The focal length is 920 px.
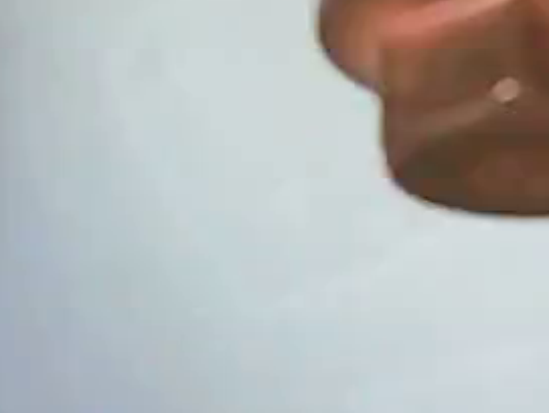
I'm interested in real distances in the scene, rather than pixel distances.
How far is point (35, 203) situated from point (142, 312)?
5.1 centimetres

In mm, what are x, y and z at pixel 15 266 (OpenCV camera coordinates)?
(-86, 20, 309)

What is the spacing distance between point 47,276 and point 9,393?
4.0 cm

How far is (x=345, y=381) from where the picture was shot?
0.312 metres

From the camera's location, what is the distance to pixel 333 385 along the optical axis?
0.312 metres

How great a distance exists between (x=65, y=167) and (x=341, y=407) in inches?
4.76

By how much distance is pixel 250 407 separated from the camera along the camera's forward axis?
312 mm

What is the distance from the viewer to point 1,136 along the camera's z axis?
1.013 ft

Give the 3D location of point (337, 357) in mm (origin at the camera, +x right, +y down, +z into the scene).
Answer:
(21, 49, 312)

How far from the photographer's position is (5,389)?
0.310m

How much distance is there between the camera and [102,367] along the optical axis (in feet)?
1.020

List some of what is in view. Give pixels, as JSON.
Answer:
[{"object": "copper bolt", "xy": [507, 63]}]

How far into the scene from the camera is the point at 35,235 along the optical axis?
0.309 metres

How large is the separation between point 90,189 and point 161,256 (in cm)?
3.3

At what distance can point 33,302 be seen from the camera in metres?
0.310
